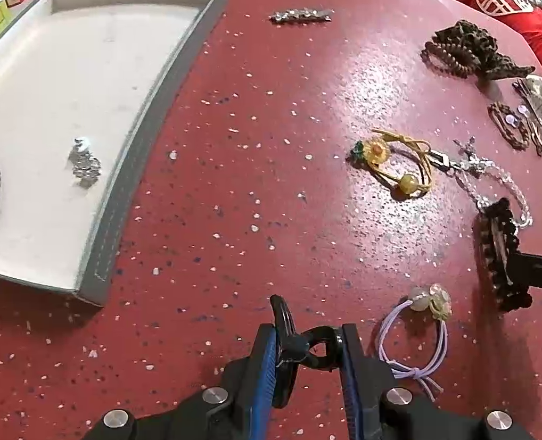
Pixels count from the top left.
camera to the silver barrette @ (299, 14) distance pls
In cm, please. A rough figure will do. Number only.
27
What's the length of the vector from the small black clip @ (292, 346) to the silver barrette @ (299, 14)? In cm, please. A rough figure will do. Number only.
29
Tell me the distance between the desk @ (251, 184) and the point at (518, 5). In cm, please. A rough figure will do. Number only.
146
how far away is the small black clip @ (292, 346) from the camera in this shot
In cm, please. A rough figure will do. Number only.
11
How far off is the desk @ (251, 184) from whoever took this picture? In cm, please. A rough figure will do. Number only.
19
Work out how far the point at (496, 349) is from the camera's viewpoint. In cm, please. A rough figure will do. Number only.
17
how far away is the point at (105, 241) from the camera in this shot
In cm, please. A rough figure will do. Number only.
15
